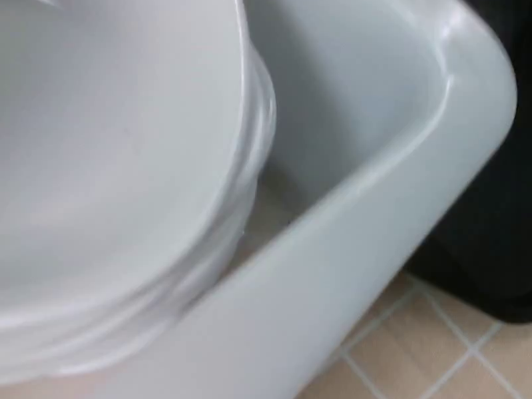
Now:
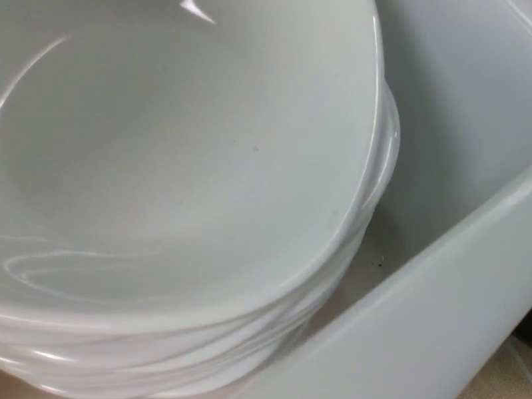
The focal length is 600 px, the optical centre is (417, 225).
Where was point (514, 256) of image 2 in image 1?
[373, 235]
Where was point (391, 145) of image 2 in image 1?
[263, 124]
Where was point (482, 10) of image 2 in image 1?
out of view
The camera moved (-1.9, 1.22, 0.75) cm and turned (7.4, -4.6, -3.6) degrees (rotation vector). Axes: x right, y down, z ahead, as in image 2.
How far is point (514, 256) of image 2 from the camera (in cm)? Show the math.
In image 1: (373, 235)
Lens distortion: small
Without the rotation = (373, 235) rotated by (-7.4, 4.6, 3.6) degrees = (418, 312)
Shift in x = 418 - 514 = -96 px
Pixels from centre = 418 - 417 = 1 px
Depth = (focal length * move right - pixels from centre * move ahead) / shift = (600 * (-1.9) - 1 * 0.75) / (-96) = (-1140 - 0.75) / (-96) = -1140.75 / (-96) = 11.9 cm
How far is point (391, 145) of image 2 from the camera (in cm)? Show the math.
In image 1: (263, 124)
Lens distortion: small
Without the rotation = (263, 124) rotated by (-7.4, 4.6, 3.6) degrees = (319, 196)
Shift in x = 319 - 391 = -72 px
Pixels from centre = 319 - 417 = -98 px
Depth = (focal length * move right - pixels from centre * move ahead) / shift = (600 * (-1.9) - (-98) * 0.75) / (-72) = (-1140 - (-73.5)) / (-72) = -1066.5 / (-72) = 14.8 cm
